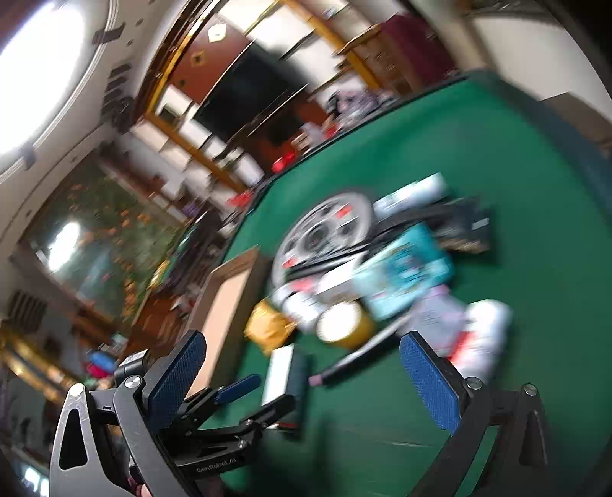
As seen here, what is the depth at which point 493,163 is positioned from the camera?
201 millimetres

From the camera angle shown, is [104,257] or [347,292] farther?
[104,257]

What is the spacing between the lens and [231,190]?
304.1 cm

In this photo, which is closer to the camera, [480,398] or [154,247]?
[480,398]

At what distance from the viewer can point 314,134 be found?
179.6 cm

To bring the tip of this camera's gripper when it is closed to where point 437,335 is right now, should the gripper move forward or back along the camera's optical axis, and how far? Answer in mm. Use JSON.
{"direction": "forward", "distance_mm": 21}

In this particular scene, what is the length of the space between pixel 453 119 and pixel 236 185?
9.962 ft

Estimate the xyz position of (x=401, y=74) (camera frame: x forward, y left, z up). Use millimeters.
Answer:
(787, -483, 926)

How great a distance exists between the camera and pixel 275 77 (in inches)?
64.05

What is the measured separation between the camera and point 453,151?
0.264 m

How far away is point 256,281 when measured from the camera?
42.4 centimetres

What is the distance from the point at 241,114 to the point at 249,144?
1.299 m

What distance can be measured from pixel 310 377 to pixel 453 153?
0.351 metres

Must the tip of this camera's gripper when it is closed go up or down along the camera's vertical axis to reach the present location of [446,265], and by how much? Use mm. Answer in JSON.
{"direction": "up", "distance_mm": 35}

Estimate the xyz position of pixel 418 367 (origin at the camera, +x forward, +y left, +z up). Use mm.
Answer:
(87, -51, -46)

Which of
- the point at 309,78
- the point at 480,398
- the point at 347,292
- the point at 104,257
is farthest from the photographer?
the point at 104,257

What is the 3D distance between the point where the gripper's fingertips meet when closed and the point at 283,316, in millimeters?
177

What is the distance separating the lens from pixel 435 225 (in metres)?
0.190

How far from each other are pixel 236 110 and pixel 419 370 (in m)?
2.616

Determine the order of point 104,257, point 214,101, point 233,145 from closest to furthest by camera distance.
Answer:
point 233,145 < point 214,101 < point 104,257

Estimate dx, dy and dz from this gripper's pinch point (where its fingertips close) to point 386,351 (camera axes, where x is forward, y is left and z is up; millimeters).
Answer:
(66, -76, -44)

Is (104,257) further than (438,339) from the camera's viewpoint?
Yes

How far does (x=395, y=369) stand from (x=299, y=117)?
243.3cm

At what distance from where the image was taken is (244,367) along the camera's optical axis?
324 millimetres

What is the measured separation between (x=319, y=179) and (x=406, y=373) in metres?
0.468

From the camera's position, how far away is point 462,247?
169 mm

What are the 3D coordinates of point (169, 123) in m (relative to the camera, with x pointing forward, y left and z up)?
(2.289, 1.728, 1.833)
